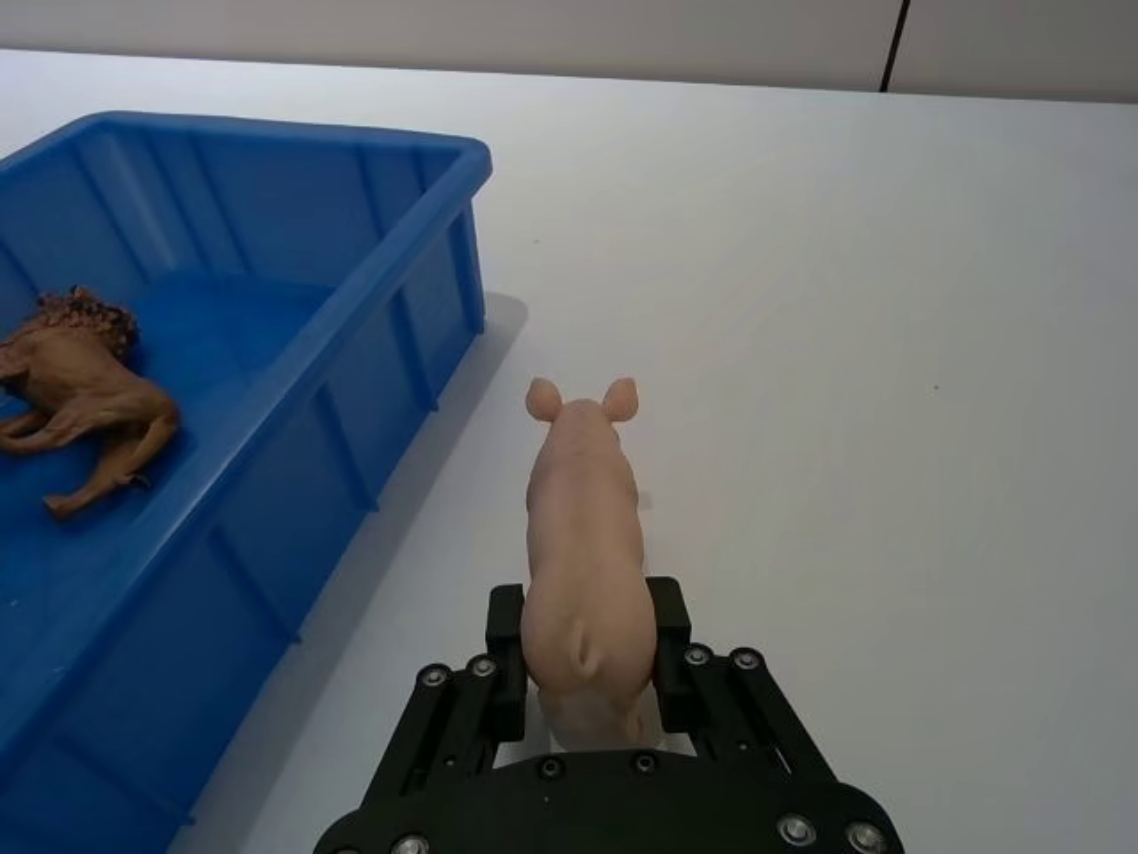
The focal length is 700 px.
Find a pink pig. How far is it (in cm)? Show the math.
Location: (580, 516)
Edges: (529, 565), (644, 560)
Span in the image = sqrt((644 - 529)^2 + (565 - 560)^2) = 115 px
Actual span ≈ 2.6 cm
Distance from the camera = focal length * actual span / span in the image = 700 * 2.6 / 115 = 15.8 cm
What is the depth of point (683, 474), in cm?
23.1
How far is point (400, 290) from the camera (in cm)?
20.7
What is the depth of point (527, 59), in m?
0.49
